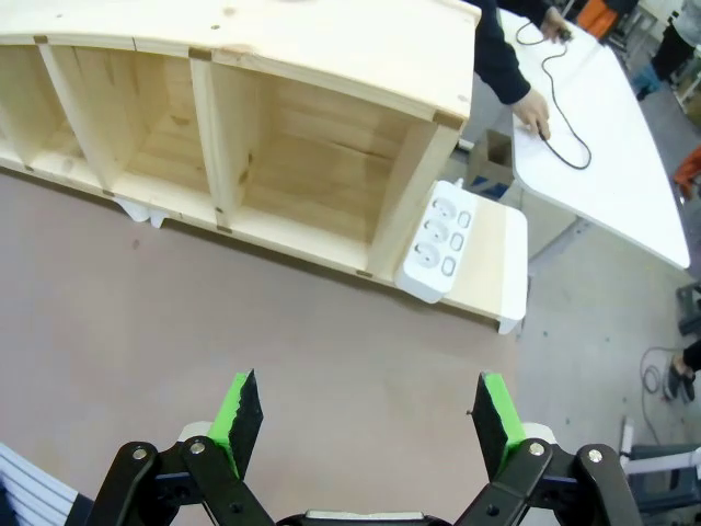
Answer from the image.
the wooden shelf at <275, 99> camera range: 50 centimetres.
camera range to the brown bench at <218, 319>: 51 centimetres.
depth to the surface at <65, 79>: 30 centimetres.
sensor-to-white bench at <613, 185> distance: 84 centimetres.
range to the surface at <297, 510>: 42 centimetres.
